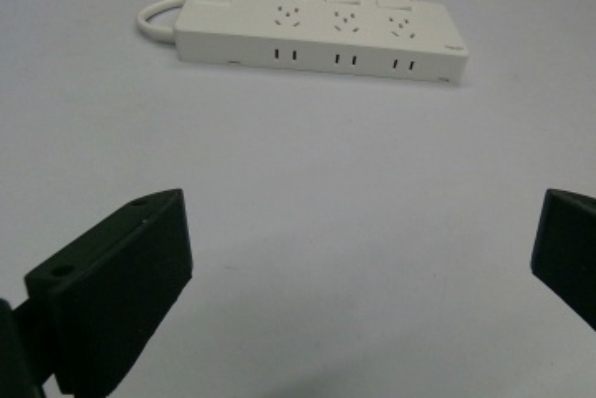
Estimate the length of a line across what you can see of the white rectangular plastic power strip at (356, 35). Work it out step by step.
Real size ≈ 20.6 cm
Opposite edges: (178, 21), (462, 44)
Size in pixels = √((462 − 178)² + (44 − 21)²) = 285 px
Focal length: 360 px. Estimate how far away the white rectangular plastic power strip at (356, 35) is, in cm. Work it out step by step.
Depth = focal length × real size ÷ size in pixels = 360 × 20.6 ÷ 285 = 26.0 cm
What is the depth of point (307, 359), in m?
0.142
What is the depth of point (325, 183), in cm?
20.1
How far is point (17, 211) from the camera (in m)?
0.167
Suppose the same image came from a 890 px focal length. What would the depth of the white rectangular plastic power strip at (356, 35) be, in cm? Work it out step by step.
Depth = focal length × real size ÷ size in pixels = 890 × 20.6 ÷ 285 = 64.3 cm
